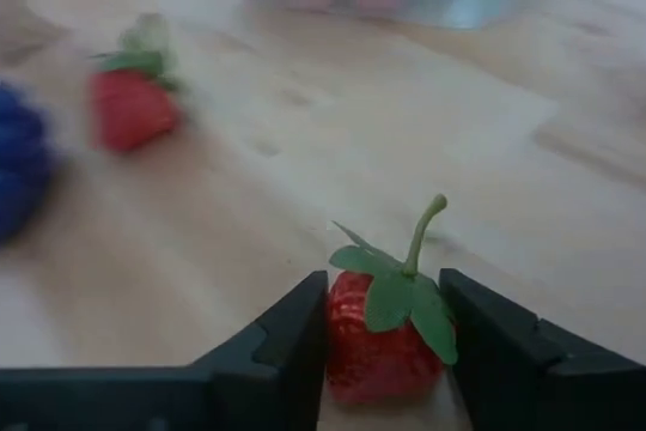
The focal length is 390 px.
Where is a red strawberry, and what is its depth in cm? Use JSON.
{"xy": [136, 111], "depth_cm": 14.6}
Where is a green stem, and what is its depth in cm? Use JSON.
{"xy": [437, 205], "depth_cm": 11.9}
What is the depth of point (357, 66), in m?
0.167
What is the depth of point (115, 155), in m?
0.161
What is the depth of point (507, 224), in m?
0.121
